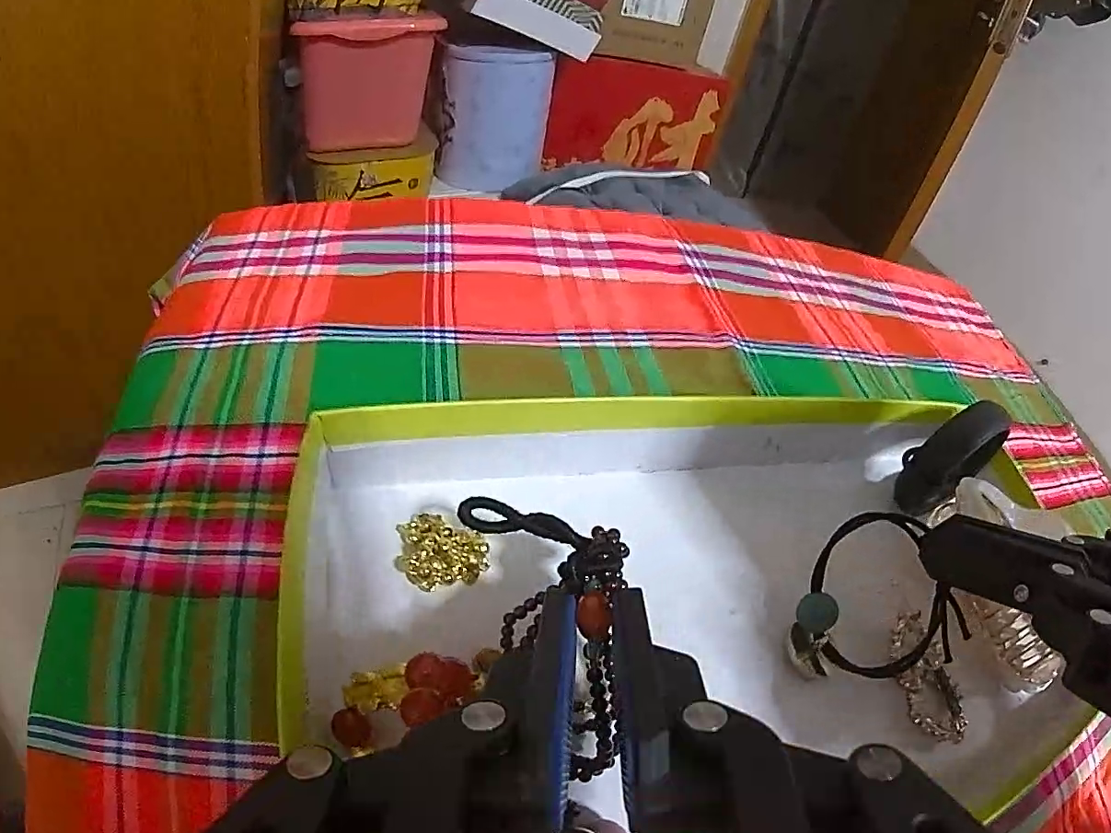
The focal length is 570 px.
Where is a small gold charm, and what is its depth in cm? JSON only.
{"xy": [437, 555], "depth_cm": 15.6}
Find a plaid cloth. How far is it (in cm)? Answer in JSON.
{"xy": [294, 310], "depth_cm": 21.2}
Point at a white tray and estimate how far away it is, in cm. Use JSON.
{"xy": [723, 497], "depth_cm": 19.7}
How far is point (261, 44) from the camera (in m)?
0.380
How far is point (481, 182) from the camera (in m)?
0.870
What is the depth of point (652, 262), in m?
0.294
